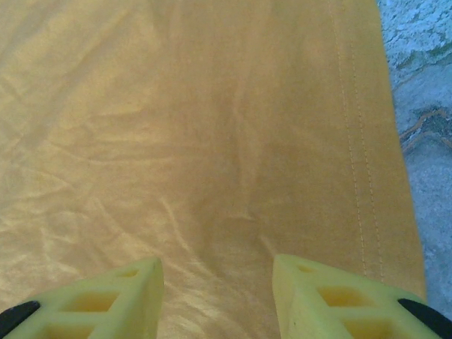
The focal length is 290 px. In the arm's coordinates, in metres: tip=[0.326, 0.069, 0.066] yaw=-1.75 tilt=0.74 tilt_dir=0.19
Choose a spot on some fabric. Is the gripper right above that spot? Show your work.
Fabric: pixel (201, 124)
Going straight down, the gripper lands at: (251, 256)
Offset right in the image ≈ -0.024 m
Offset up in the image ≈ 0.069 m
Image right, in the arm's axes = (cos(yaw), sin(yaw)) = (cos(-1.75), sin(-1.75)) = (-0.178, -0.984)
Image up, in the arm's axes = (-sin(yaw), cos(yaw)) = (0.984, -0.178)
Move = offset right × image right + offset up × image up = -0.024 × (-0.178, -0.984) + 0.069 × (0.984, -0.178) = (0.072, 0.011) m
Target = tip + move = (0.326, 0.069) + (0.072, 0.011) = (0.398, 0.080) m
Length of the move = √(0.072² + 0.011²) = 0.073 m
Lined up (within 0.02 m)? 0.073 ≥ 0.02, so no
